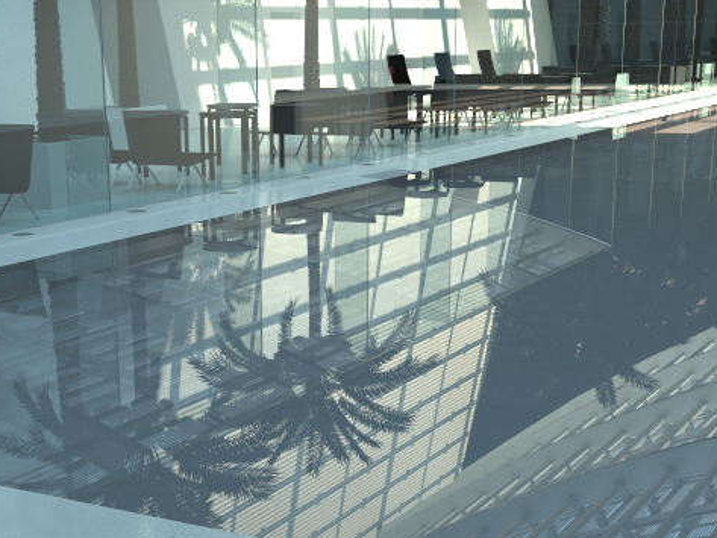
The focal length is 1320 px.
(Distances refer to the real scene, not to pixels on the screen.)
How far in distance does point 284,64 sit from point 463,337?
8757 millimetres

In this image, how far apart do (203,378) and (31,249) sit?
4.69 meters

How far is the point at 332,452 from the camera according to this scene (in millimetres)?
5516

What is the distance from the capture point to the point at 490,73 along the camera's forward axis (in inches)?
850

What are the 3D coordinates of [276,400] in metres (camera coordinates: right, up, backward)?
(-0.39, -0.63, -6.32)

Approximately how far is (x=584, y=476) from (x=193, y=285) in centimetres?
466

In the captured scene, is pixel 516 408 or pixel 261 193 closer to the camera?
pixel 516 408

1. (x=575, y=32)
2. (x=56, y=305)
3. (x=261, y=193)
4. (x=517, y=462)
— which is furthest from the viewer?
(x=575, y=32)

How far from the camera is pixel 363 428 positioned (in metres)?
5.87

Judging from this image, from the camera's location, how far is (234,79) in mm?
14910

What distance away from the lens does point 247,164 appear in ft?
50.1

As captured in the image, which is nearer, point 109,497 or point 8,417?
point 109,497

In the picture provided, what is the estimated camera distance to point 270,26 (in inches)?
611

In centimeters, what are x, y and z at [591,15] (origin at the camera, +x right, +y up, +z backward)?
(429, 463, -2584)

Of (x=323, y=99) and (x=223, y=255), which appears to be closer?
(x=223, y=255)

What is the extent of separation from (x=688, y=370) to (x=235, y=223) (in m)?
6.34

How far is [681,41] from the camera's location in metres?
31.8

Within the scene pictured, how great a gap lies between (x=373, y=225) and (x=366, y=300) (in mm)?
3594

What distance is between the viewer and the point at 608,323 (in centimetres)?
804

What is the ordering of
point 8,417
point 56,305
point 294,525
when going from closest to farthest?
point 294,525
point 8,417
point 56,305

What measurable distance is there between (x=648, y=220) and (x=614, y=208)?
0.89m

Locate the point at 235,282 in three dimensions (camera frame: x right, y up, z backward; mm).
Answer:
(-877, -100, -9451)

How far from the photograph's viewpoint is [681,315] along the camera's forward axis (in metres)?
8.24
